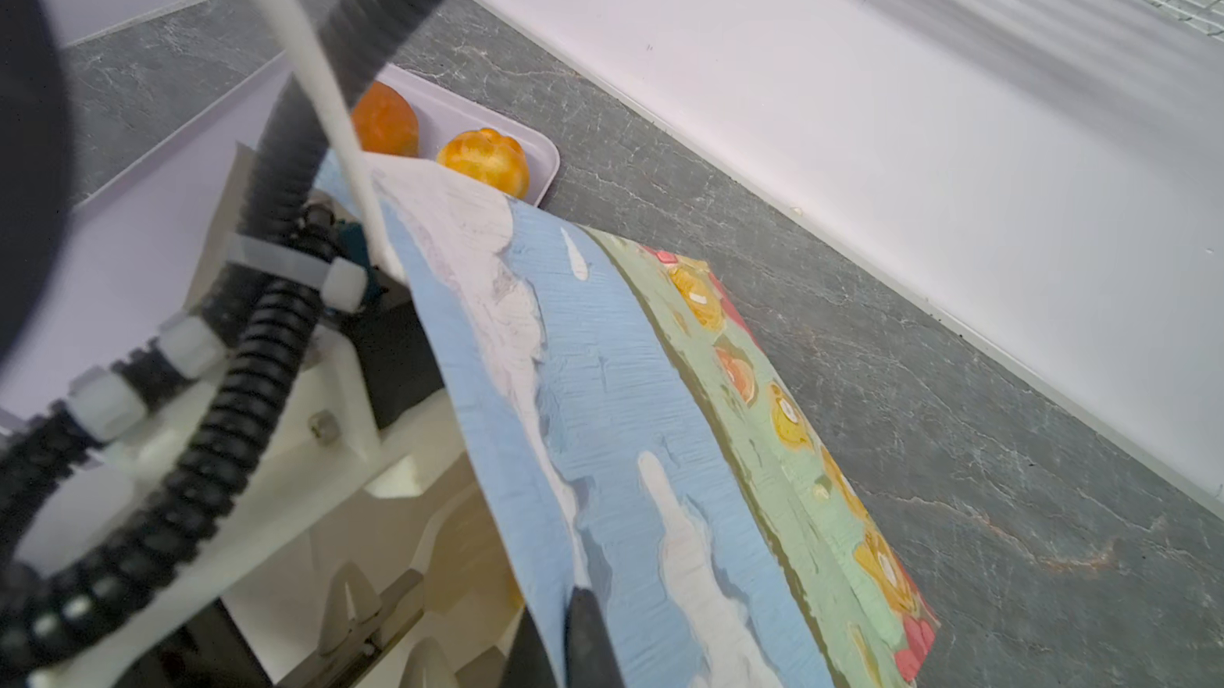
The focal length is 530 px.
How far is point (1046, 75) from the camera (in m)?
0.378
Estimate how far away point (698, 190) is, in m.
0.506
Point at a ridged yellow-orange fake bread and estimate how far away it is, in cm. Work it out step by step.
Location: (483, 152)
Edges: (452, 140), (529, 174)
Size in pixels = sqrt((529 - 452)^2 + (174 - 140)^2) = 84 px
Actual size: about 6.5 cm
Depth = focal length * actual size / size in pixels = 530 * 6.5 / 84 = 41.0 cm
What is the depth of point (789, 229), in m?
0.501
